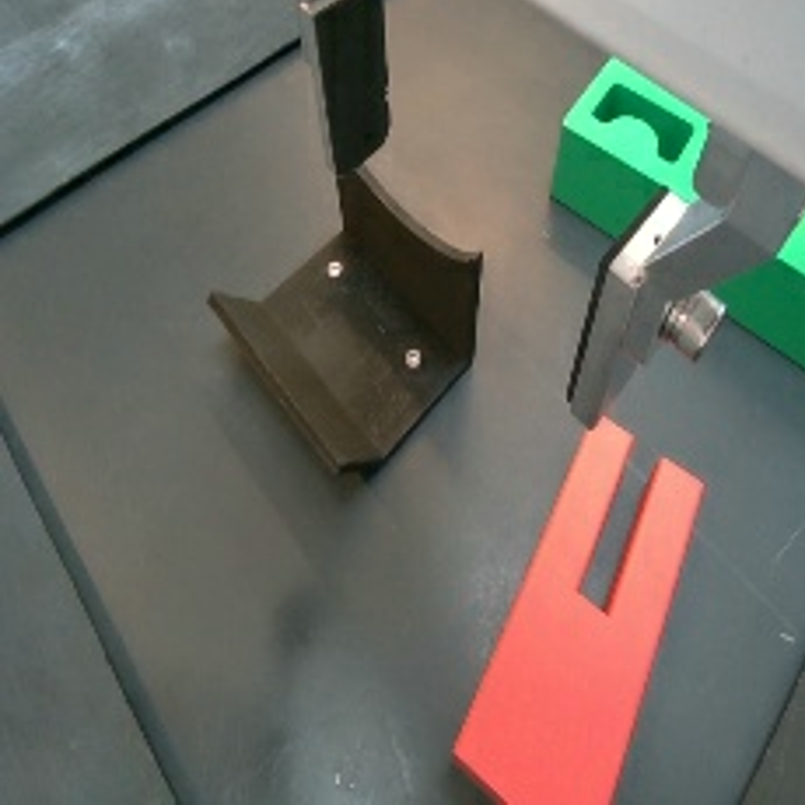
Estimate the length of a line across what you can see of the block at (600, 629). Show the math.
Actual span: about 6.4 cm
Opposite edges: (519, 597), (655, 651)
Span in pixels = sqrt((655 - 519)^2 + (651 - 597)^2) = 146 px
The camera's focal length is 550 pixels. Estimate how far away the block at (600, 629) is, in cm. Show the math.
Distance = focal length * actual span / span in pixels = 550 * 6.4 / 146 = 24.1 cm
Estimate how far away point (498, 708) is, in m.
0.238
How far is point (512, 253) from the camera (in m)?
0.386
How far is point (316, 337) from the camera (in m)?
0.343
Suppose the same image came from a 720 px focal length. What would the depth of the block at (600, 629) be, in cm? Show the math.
Distance = focal length * actual span / span in pixels = 720 * 6.4 / 146 = 31.6 cm
